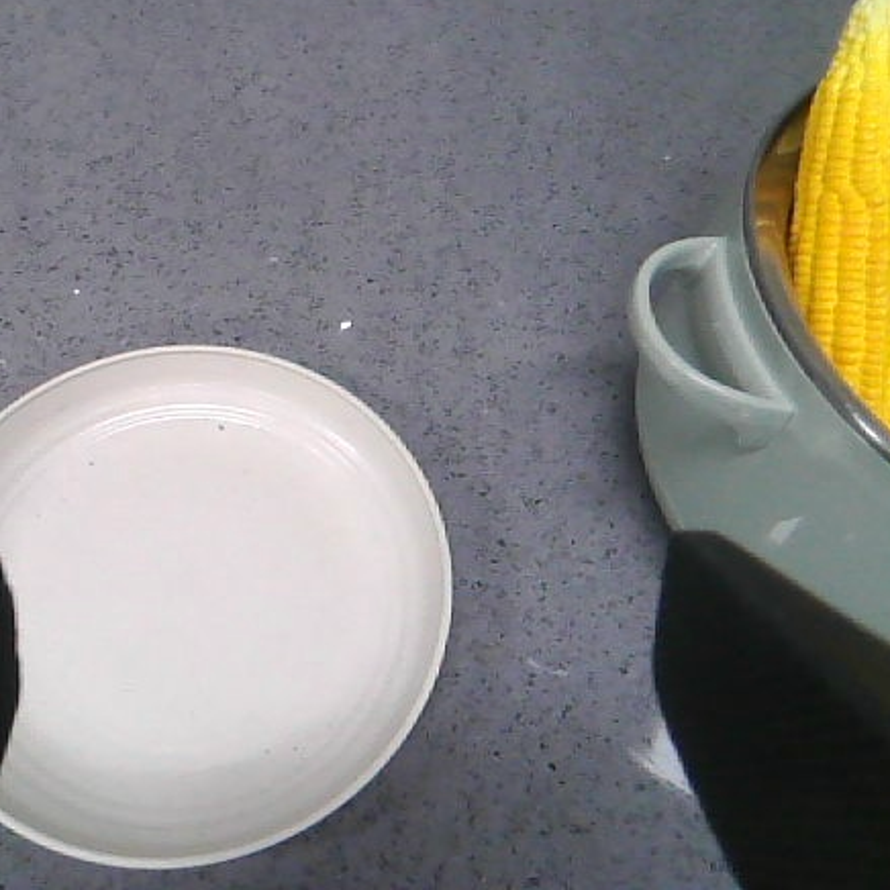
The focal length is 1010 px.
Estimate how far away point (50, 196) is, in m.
0.51
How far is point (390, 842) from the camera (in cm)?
33.8
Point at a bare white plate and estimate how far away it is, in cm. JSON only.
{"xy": [219, 541], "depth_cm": 39.0}
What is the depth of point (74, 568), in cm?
38.0
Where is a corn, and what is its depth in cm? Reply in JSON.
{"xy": [868, 207], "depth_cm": 33.0}
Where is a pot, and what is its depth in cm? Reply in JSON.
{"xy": [768, 456], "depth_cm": 31.9}
